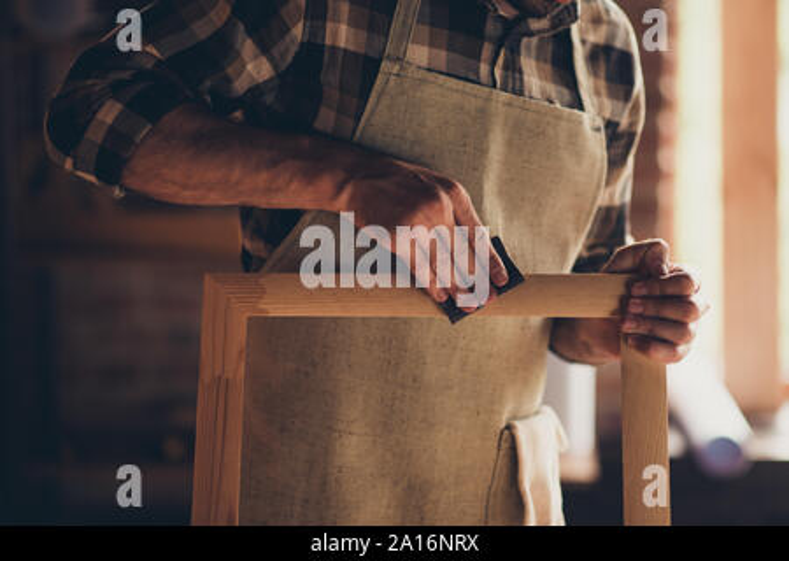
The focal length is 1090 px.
In three-dimensional space, how far apart are the black sandpaper block near (500, 291) and the wooden frame near (400, 302)? [inches]
3.8

